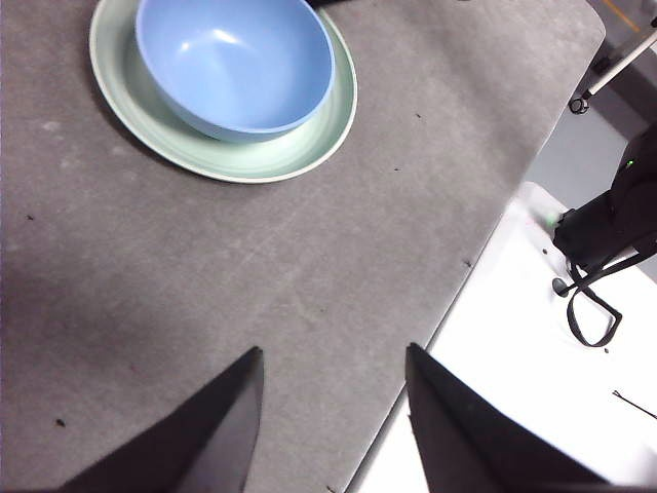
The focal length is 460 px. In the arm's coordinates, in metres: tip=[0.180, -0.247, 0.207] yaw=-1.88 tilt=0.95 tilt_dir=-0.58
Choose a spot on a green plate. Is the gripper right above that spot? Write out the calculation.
Green plate: at (309, 144)
Spot straight below the gripper: (225, 453)
Gap right in the picture ≈ 0.038 m
Gap up in the picture ≈ 0.239 m
Picture right, in the arm's axes = (cos(yaw), sin(yaw)) = (cos(-1.88), sin(-1.88)) = (-0.304, -0.953)
Picture up, in the arm's axes = (-sin(yaw), cos(yaw)) = (0.953, -0.304)
Move = gap right × picture right + gap up × picture up = 0.038 × (-0.304, -0.953) + 0.239 × (0.953, -0.304) = (0.216, -0.109) m
Target = tip + move = (0.180, -0.247) + (0.216, -0.109) = (0.396, -0.356) m
Length of the move = √(0.216² + (-0.109)²) = 0.242 m
Lined up (within 0.02 m)? 0.242 ≥ 0.02, so no
